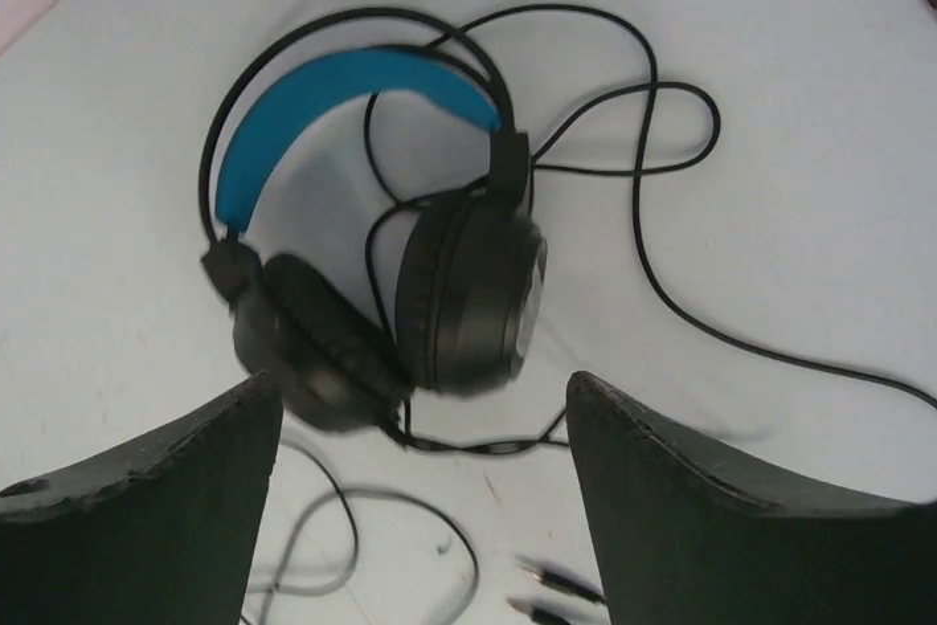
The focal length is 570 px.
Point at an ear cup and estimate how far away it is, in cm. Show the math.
Position in the image: (331, 323)
Edge pixels: (268, 262), (408, 395)
Span in the image = sqrt((408 - 268)^2 + (395 - 262)^2) = 193 px
Physical span: about 9.4 cm
Depth = focal length * physical span / span in the image = 570 * 9.4 / 193 = 27.8 cm
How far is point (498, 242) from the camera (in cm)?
24.5
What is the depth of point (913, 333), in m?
0.29
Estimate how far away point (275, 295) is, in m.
0.27
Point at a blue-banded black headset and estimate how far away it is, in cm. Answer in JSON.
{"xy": [347, 374], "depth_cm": 26.1}
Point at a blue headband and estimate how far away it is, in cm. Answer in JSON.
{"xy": [343, 76], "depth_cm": 30.9}
